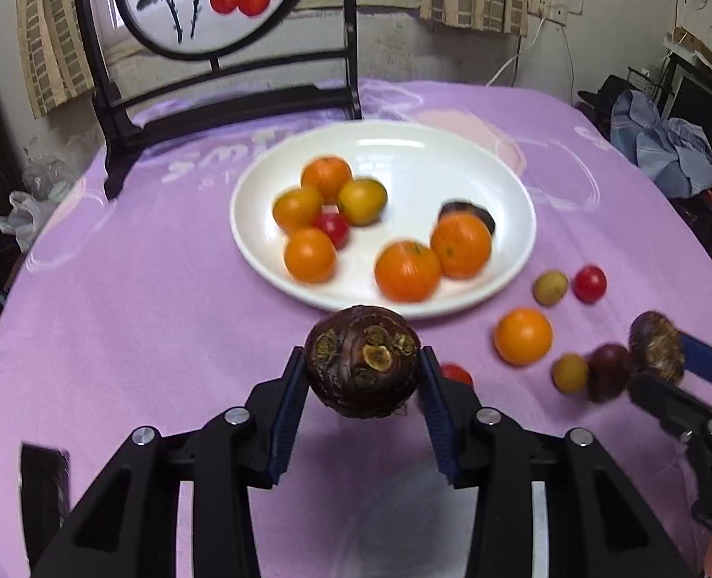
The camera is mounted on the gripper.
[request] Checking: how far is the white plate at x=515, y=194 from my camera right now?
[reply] 25.5 cm
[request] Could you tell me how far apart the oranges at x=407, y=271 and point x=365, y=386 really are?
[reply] 10.4 cm
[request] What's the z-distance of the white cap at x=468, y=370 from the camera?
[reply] Not in frame
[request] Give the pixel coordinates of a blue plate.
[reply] Not in view
